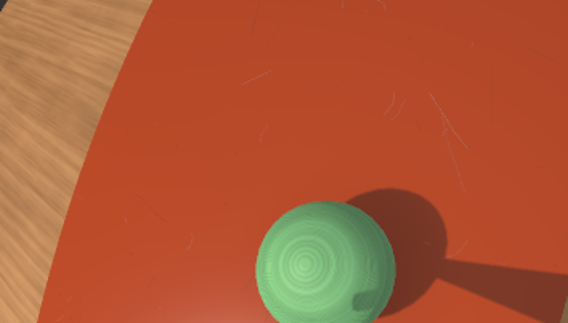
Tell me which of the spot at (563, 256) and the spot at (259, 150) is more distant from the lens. the spot at (259, 150)
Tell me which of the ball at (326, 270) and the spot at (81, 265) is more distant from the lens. the spot at (81, 265)
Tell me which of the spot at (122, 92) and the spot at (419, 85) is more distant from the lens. the spot at (122, 92)
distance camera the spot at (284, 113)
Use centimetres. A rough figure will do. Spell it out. twenty-eight centimetres
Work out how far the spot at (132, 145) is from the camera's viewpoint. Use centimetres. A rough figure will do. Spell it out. thirty-two centimetres
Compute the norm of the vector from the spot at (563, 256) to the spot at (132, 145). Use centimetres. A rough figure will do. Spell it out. twenty-nine centimetres
